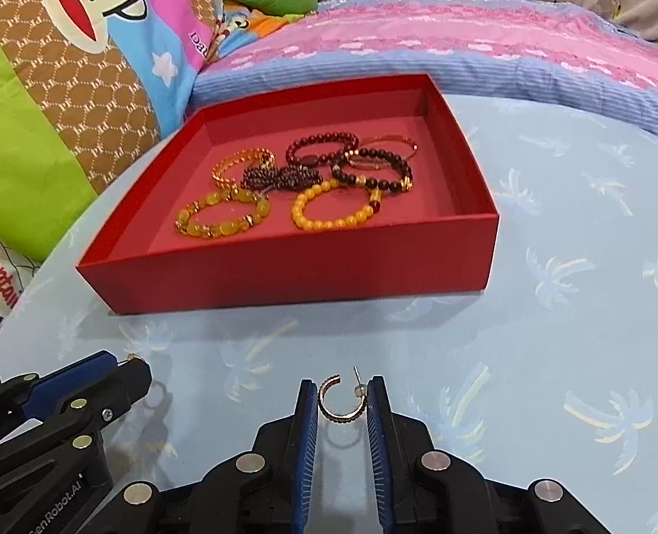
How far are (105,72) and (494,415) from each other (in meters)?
0.533

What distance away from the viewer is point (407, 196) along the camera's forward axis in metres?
0.253

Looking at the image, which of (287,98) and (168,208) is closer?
(168,208)

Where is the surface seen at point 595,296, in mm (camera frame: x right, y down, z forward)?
(148, 13, 167)

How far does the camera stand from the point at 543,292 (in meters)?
0.177

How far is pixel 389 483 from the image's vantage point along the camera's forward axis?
70 millimetres

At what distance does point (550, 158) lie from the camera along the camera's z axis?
265 millimetres

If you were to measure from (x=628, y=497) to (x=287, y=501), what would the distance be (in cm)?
14.6

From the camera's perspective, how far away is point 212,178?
1.083ft

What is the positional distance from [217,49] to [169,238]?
519mm

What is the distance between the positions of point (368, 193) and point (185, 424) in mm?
192

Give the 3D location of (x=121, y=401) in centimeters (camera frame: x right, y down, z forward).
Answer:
(-8.3, 5.2, 12.4)

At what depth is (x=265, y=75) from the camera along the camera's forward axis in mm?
485

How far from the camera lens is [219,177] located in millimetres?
328

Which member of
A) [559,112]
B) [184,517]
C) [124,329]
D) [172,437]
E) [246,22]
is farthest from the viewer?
[246,22]

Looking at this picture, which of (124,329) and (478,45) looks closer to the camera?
(124,329)

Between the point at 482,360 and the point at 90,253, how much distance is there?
0.782 ft

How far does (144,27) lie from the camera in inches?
16.03

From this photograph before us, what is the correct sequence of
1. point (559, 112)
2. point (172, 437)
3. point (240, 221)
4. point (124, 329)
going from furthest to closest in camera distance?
point (559, 112) > point (240, 221) > point (124, 329) > point (172, 437)

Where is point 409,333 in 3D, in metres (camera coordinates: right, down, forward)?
(0.040, 0.032, 0.177)

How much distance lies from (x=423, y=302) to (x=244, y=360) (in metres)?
0.098

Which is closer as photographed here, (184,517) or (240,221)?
(184,517)

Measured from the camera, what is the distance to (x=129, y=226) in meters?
0.247
